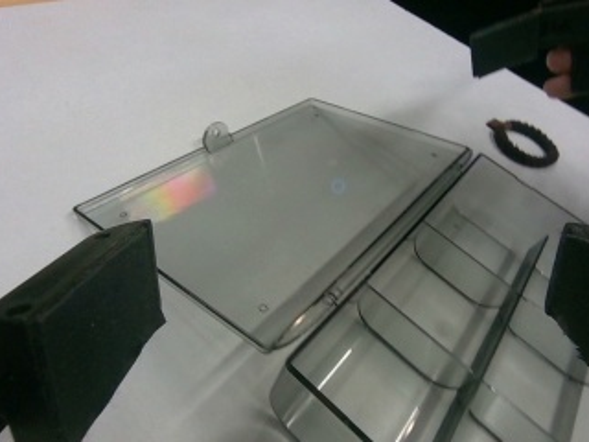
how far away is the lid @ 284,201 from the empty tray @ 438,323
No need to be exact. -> 11 centimetres.
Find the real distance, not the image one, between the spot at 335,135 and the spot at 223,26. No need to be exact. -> 15 centimetres.
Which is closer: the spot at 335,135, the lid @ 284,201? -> The lid @ 284,201.
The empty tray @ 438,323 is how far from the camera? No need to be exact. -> 20 centimetres.
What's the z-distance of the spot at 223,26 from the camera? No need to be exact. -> 35 centimetres.
